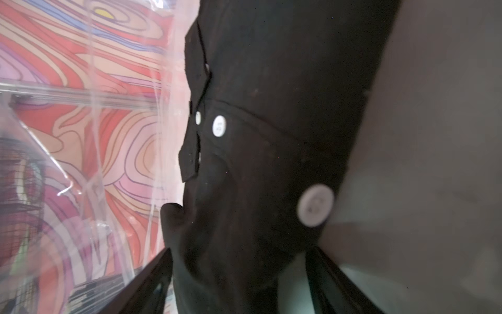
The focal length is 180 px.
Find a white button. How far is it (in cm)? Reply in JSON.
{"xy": [220, 121], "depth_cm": 9.7}
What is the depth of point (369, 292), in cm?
7.3
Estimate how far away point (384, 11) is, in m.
0.06
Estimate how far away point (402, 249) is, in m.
0.06
